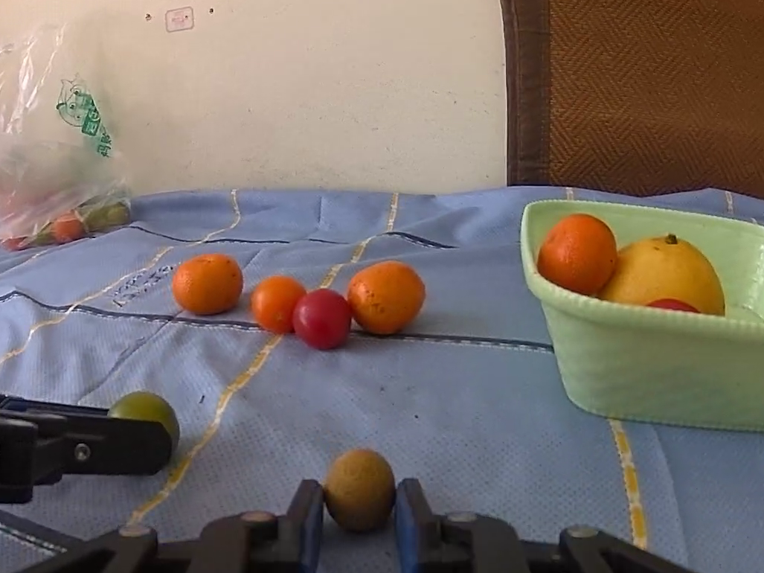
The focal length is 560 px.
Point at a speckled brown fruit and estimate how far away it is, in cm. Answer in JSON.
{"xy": [358, 487], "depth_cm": 14.2}
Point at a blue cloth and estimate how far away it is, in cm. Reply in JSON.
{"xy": [718, 514], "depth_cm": 15.0}
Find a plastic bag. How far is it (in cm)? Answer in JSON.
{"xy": [15, 161], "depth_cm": 46.5}
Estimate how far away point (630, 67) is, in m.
0.362
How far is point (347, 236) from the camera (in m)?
0.447
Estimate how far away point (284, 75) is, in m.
0.468
